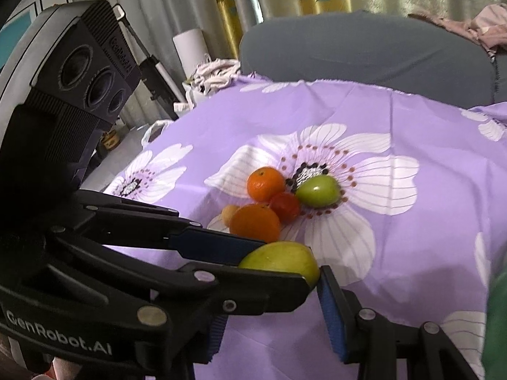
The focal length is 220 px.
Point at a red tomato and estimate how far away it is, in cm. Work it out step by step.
Location: (286, 205)
Endpoints: (277, 194), (295, 218)
Span in pixels = √((295 − 277)² + (218 − 194)²) = 30 px
True span ≈ 3.1 cm
Distance = focal length × true span ÷ span in pixels = 220 × 3.1 ÷ 30 = 22.7 cm
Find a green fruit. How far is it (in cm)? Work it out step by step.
Location: (286, 257)
Endpoints: (254, 250), (319, 270)
Span in pixels = √((319 − 254)² + (270 − 250)²) = 68 px
True span ≈ 3.5 cm
Distance = focal length × true span ÷ span in pixels = 220 × 3.5 ÷ 68 = 11.3 cm
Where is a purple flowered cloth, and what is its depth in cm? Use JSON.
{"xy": [443, 186], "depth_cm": 18.4}
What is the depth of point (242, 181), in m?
0.264
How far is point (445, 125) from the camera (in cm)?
29.5
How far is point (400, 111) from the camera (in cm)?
33.8
